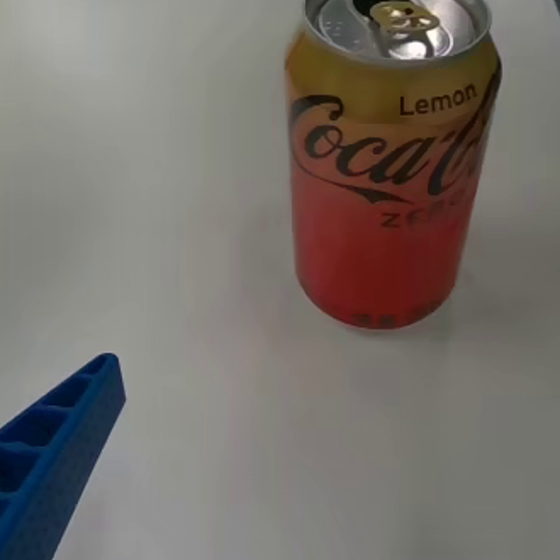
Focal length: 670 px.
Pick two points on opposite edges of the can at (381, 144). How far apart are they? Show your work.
True size ≈ 6.2 cm
Opposite edges: (290, 125), (481, 166)
Size in pixels = sqrt((481 - 290)^2 + (166 - 125)^2) = 195 px
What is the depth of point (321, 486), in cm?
21.2
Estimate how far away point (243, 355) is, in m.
0.25
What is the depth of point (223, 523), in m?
0.20
